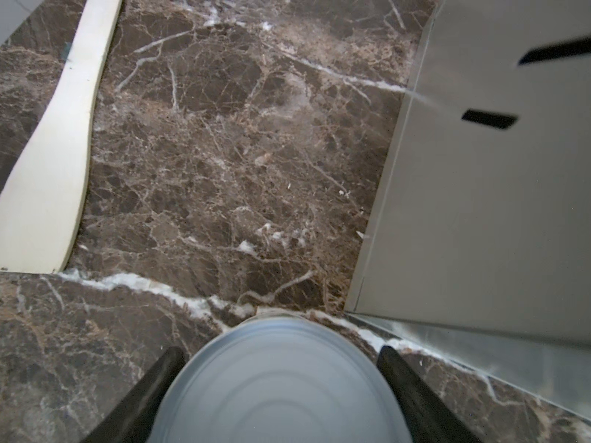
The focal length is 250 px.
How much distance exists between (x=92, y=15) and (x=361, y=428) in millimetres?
282

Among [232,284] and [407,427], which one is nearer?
[407,427]

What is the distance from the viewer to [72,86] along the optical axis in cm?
15.9

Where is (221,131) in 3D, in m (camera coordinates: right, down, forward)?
(-0.050, -0.056, 0.163)

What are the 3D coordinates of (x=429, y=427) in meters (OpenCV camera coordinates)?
(0.033, 0.048, 0.065)

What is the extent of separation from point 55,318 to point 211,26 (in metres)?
0.209

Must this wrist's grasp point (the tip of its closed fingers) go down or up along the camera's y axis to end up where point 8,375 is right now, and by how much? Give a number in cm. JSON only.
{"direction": "down", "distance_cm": 2.3}

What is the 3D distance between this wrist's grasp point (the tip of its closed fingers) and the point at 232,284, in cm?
5.5

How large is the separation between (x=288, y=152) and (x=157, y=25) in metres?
0.142

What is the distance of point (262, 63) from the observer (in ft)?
0.592

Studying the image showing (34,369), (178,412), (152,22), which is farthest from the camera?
(152,22)

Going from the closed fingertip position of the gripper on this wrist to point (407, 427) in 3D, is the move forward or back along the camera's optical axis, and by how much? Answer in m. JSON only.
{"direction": "back", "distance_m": 0.021}

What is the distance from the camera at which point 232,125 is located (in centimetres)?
16.5

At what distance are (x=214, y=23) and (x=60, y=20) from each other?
118mm

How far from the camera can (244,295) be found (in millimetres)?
137

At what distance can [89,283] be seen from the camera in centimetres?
13.1

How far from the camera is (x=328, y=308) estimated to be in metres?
0.139

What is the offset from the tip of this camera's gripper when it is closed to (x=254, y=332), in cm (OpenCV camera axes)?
(-0.5, -1.8, -1.7)

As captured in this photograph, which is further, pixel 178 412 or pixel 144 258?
pixel 144 258

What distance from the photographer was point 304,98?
0.175 m

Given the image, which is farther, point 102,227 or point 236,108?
point 236,108

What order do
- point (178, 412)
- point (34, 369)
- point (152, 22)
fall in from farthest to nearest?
1. point (152, 22)
2. point (34, 369)
3. point (178, 412)

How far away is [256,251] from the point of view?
0.144 meters

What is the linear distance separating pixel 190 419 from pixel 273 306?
7.2cm

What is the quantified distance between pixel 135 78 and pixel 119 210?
0.093m

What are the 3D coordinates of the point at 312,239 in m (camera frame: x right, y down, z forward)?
(0.009, 0.010, 0.148)
